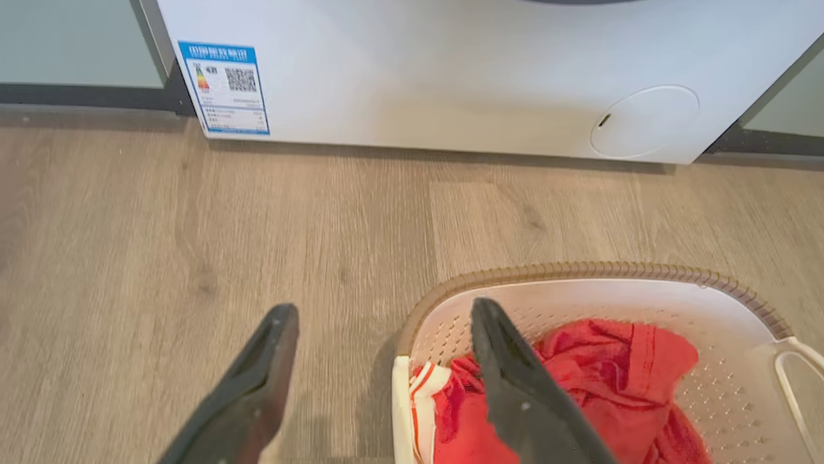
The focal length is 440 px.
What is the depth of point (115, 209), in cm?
46.9
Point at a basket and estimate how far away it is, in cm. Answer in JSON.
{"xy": [595, 268], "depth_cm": 32.1}
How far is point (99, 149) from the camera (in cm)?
50.2
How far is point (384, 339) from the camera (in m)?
0.429
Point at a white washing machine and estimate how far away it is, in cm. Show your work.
Position in the image: (454, 68)
Endpoints: (177, 58), (798, 58)
Size in pixels = 798 - 177 = 621 px
True size ≈ 59.8 cm
Depth = focal length × true size / size in pixels = 440 × 59.8 / 621 = 42.4 cm
